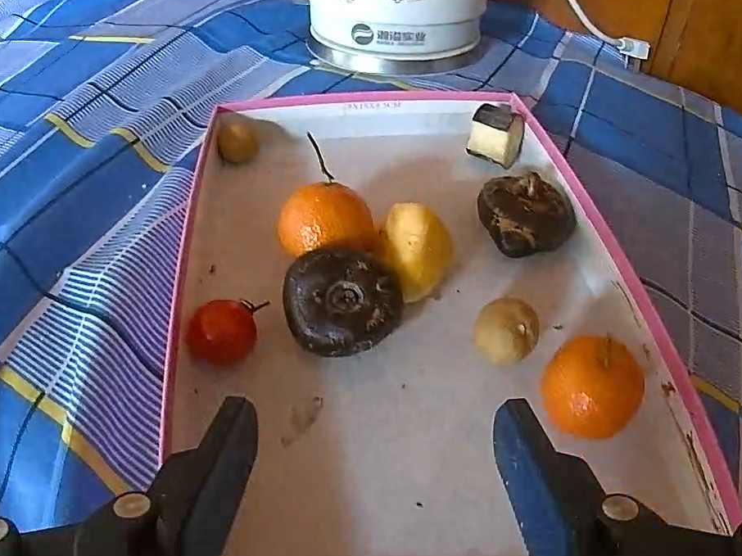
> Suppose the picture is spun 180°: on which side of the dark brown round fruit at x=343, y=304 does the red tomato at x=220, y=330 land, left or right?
right
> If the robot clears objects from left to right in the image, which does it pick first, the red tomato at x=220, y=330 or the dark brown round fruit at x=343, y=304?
the red tomato
